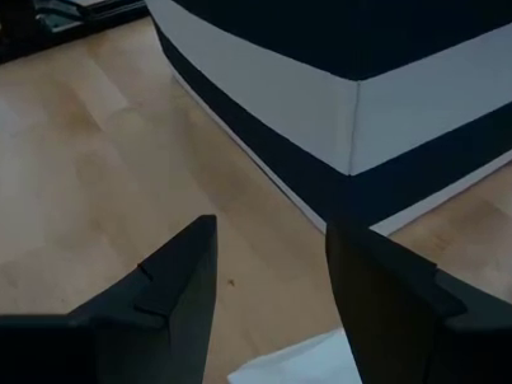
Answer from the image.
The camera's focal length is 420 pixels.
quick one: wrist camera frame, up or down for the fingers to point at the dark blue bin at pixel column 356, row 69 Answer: up
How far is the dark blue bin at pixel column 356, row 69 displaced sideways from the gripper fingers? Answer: right 4.0 centimetres
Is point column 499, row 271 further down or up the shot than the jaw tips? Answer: down
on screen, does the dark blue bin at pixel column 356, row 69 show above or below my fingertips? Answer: above
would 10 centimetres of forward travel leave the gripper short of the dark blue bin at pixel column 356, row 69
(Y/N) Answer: N
